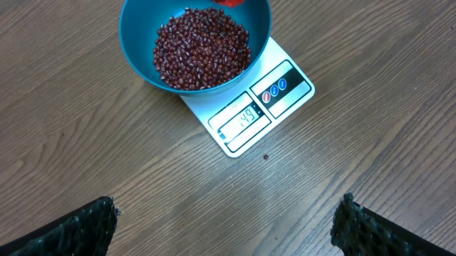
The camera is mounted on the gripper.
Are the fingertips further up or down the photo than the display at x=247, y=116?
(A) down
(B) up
(A) down
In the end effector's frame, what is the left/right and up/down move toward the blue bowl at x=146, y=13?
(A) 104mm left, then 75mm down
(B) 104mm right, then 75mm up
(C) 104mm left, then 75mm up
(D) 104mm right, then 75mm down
(C) 104mm left, then 75mm up
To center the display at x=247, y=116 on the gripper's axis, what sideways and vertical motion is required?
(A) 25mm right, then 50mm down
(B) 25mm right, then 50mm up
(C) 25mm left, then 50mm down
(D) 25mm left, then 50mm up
(A) 25mm right, then 50mm down
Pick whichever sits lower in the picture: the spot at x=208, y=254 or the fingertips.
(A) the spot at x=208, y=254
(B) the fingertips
(A) the spot at x=208, y=254
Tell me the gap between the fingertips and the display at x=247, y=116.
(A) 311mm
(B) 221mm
(B) 221mm
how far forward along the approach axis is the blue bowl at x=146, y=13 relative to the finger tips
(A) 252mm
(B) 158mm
(A) 252mm
